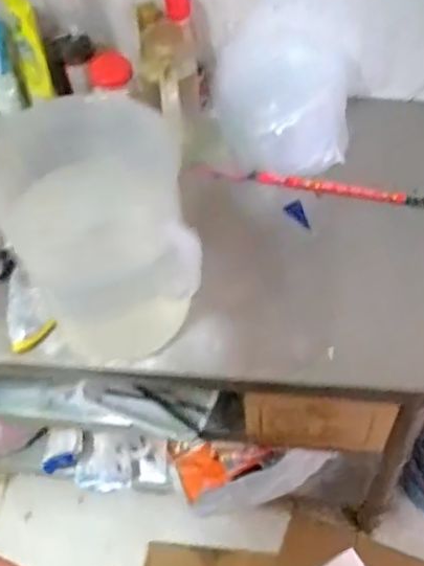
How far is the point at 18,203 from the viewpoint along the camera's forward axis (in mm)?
751

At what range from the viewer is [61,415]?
3.682 ft

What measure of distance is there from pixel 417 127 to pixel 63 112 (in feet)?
2.02

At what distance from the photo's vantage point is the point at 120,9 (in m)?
0.97

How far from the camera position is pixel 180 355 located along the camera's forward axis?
0.78 metres

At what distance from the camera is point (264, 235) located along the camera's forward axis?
2.908 feet

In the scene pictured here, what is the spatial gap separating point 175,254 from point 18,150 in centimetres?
21.9

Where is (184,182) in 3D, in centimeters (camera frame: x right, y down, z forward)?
(-3.8, -14.2, 92.6)

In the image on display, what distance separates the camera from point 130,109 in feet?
2.27

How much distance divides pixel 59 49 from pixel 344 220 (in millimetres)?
488

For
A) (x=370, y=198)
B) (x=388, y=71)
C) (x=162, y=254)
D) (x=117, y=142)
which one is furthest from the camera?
(x=388, y=71)

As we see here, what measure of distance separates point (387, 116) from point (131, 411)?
639 millimetres

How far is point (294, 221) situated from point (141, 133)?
0.28 m

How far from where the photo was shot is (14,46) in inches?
38.38

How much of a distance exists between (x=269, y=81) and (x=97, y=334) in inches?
17.08

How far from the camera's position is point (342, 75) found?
102.6 cm

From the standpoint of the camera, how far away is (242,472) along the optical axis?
124.2 cm

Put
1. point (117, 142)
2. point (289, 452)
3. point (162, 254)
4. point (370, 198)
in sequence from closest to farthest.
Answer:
point (162, 254), point (117, 142), point (370, 198), point (289, 452)

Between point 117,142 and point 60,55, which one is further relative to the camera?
point 60,55

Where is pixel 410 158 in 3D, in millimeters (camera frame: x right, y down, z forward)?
(332, -208, 1075)

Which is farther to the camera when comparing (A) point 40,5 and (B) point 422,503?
(B) point 422,503

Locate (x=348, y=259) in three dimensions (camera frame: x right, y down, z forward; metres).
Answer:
(0.180, -0.031, 0.856)

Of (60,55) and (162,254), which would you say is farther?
(60,55)
